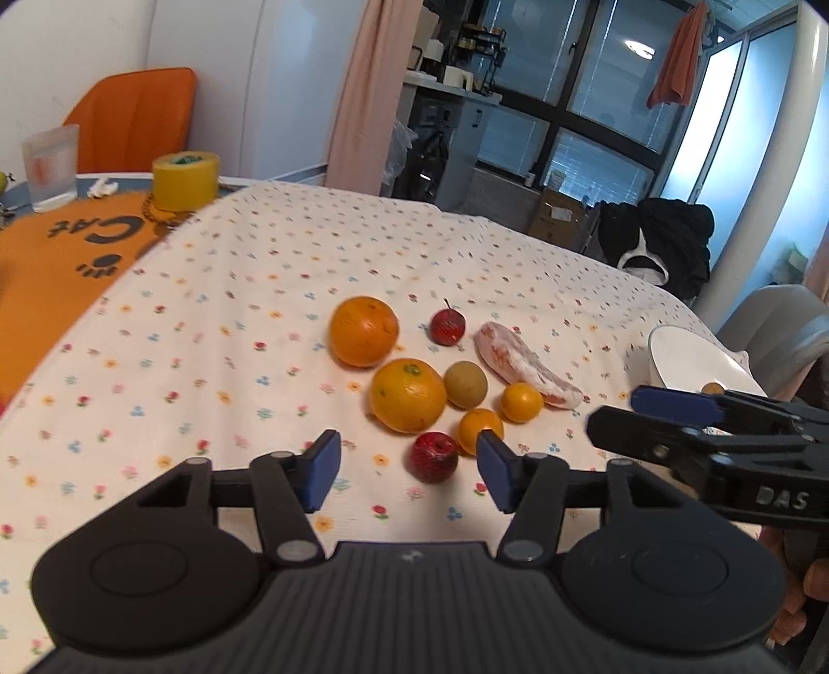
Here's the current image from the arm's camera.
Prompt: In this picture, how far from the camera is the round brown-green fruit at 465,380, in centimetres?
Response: 21.7 cm.

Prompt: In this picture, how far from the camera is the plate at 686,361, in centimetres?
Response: 31.0 cm.

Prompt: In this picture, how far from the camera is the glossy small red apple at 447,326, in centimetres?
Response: 26.1 cm.

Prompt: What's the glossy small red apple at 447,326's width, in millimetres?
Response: 24 mm.

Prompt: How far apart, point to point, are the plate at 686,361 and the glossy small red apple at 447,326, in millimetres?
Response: 255 mm.

